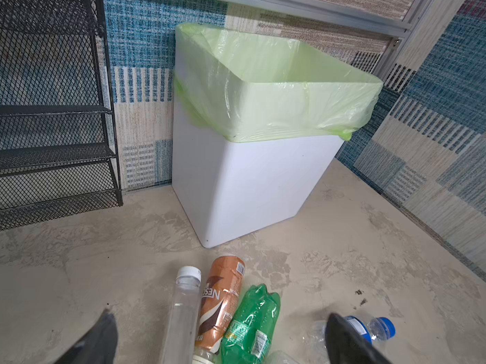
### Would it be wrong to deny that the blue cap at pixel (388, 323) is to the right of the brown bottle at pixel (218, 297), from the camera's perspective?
Yes

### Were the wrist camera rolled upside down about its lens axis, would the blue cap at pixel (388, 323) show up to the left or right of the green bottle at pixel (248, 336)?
Left

